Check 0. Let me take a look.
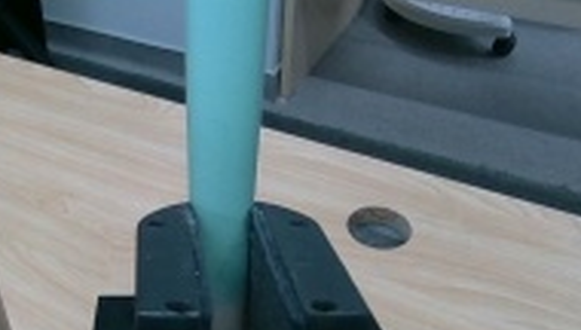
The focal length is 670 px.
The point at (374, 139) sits 1.68 metres from the camera.
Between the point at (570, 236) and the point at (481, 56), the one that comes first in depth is the point at (570, 236).
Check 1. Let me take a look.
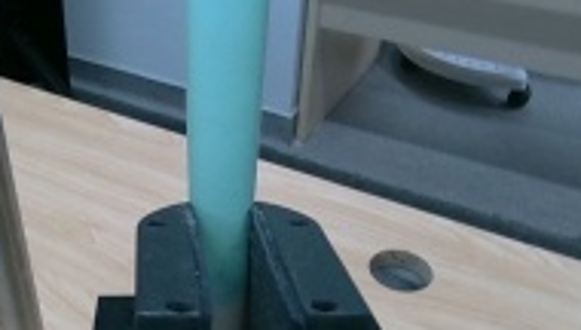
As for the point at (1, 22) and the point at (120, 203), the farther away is the point at (1, 22).
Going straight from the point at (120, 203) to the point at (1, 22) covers 1.25 metres.
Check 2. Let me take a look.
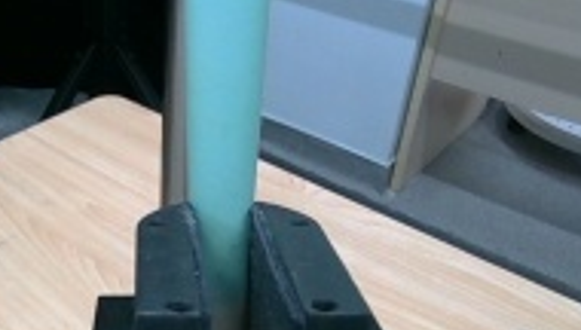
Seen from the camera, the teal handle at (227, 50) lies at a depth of 0.09 metres.
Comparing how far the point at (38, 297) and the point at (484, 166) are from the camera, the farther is the point at (484, 166).
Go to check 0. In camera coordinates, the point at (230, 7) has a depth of 0.08 metres.
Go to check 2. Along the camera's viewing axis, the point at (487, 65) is 1.59 metres out.
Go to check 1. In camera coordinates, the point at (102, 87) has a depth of 1.95 metres.
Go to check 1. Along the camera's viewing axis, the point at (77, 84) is 1.96 metres out.
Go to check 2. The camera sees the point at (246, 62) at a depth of 0.09 metres.
